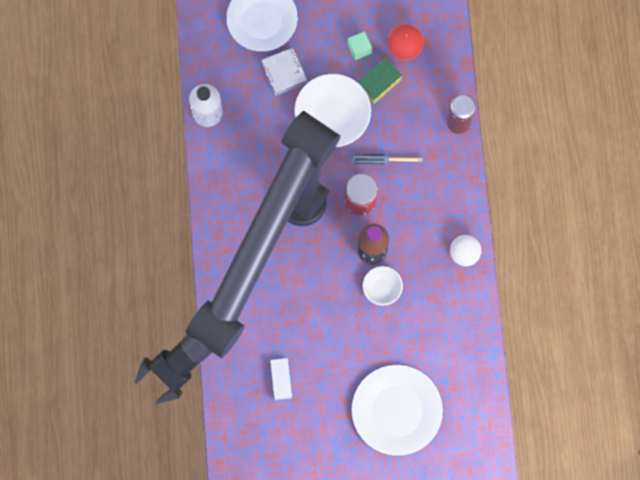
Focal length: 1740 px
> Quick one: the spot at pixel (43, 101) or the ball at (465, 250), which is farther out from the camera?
Of the ball at (465, 250) and the spot at pixel (43, 101), the one sitting further away is the spot at pixel (43, 101).
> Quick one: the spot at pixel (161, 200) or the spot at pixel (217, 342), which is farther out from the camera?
Of the spot at pixel (217, 342) and the spot at pixel (161, 200), the one sitting further away is the spot at pixel (161, 200).
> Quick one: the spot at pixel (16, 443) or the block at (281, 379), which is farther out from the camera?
Of the block at (281, 379) and the spot at pixel (16, 443), the one sitting further away is the spot at pixel (16, 443).
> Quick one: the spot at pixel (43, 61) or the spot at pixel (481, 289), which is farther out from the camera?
Of the spot at pixel (481, 289) and the spot at pixel (43, 61), the one sitting further away is the spot at pixel (43, 61).
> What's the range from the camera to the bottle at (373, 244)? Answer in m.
The distance from the camera to the bottle at (373, 244) is 3.66 meters.
